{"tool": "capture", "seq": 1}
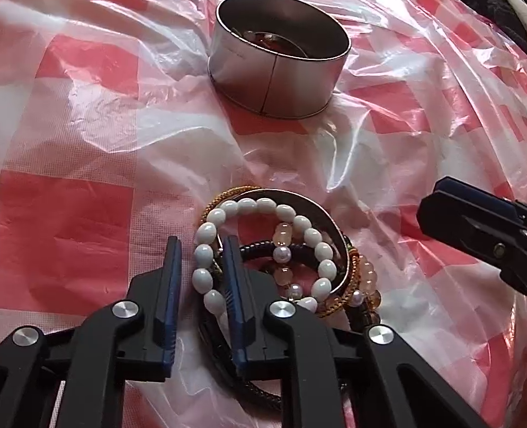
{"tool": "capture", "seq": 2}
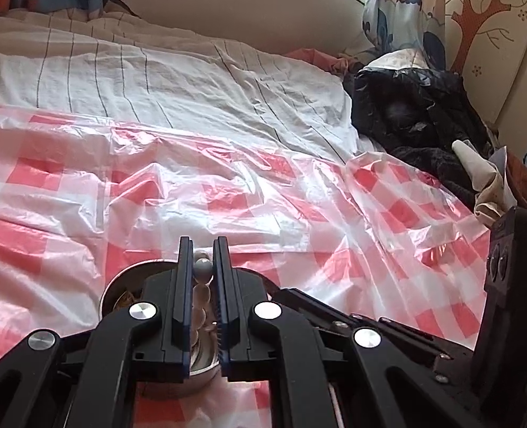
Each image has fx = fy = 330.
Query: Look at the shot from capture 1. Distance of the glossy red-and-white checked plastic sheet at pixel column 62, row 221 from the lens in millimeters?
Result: Roughly 112 mm from the viewpoint.
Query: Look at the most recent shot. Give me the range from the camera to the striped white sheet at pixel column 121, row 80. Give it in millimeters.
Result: Close to 537 mm.
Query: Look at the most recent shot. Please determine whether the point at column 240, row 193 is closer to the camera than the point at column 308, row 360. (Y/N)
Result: N
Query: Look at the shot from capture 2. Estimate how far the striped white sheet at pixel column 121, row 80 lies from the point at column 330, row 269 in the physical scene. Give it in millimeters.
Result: Around 495 mm, point to point.
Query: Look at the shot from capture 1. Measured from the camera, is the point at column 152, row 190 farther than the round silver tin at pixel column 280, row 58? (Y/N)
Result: N
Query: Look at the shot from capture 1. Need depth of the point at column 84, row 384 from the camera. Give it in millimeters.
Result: Close to 52 mm.
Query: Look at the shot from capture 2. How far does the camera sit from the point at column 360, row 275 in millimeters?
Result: Roughly 356 mm from the viewpoint.
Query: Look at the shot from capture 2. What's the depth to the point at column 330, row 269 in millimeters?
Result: Estimated at 353 mm.
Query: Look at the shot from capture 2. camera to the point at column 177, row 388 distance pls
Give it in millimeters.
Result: Looks like 200 mm.
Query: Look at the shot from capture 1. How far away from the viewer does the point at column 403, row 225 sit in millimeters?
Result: About 194 mm.
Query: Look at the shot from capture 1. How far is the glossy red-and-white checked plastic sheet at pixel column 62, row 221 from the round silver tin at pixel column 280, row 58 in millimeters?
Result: roughly 146 mm
